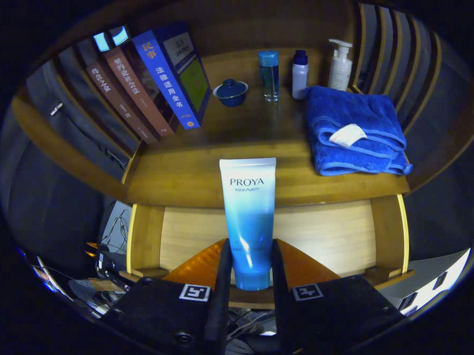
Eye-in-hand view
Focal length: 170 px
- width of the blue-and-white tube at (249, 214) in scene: 0.033 meters
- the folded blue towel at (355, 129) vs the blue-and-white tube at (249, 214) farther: the folded blue towel
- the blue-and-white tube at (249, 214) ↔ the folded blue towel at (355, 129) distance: 0.201 meters
